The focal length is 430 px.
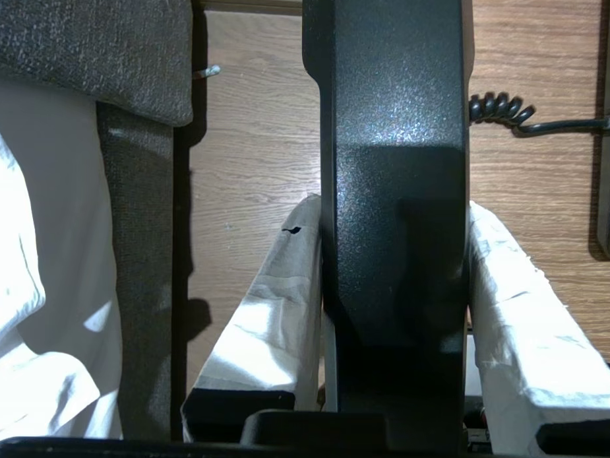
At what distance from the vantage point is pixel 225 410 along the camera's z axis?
0.06 meters

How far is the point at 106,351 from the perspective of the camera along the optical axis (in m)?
0.53

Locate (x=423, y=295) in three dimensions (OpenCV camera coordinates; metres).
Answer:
(0.024, 0.014, 0.086)

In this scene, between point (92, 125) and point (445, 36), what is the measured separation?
514mm

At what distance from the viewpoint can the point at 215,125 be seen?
34.06 inches

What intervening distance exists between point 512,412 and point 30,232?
0.39m

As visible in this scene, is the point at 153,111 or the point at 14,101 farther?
the point at 153,111

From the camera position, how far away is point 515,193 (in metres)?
0.27

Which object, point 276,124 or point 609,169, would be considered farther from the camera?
point 276,124

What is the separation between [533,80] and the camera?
25.6 centimetres

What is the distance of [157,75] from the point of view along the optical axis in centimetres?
60.6

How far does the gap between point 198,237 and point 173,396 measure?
0.30 metres

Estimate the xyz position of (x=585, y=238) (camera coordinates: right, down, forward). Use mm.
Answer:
(182, 6, 258)

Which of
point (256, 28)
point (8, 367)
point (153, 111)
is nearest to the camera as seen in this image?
point (8, 367)

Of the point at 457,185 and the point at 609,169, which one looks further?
the point at 609,169

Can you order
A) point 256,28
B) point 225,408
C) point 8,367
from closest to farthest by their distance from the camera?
1. point 225,408
2. point 8,367
3. point 256,28

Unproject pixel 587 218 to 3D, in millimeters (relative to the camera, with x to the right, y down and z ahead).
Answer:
(182, -7, 256)

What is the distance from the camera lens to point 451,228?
0.09 m

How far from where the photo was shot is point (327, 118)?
0.09 m

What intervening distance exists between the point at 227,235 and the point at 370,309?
0.81 metres

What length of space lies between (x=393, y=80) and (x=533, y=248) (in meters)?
0.23

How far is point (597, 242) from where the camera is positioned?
0.26 meters

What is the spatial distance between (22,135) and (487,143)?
394 millimetres
